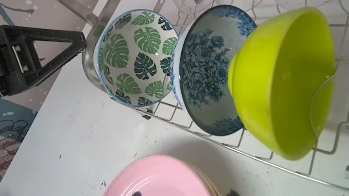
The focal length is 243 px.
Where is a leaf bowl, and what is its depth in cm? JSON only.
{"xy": [135, 53], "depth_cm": 36.3}
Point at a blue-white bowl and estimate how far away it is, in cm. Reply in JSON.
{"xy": [210, 69], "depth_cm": 28.5}
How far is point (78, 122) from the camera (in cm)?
53.3
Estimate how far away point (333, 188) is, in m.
0.229
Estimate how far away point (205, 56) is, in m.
0.280
